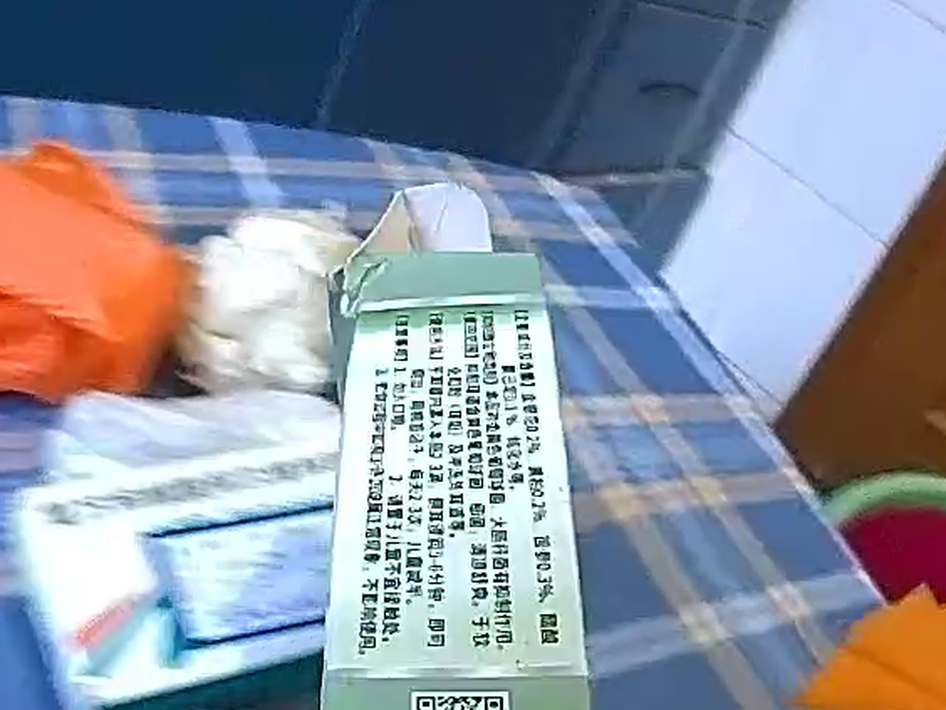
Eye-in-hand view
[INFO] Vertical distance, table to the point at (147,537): 3.7 centimeters
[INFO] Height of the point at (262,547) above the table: 3.7 centimeters
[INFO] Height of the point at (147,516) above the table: 3.7 centimeters
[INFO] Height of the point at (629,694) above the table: 0.0 centimeters
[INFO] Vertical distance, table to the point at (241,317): 3.4 centimeters
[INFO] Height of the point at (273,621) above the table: 3.6 centimeters
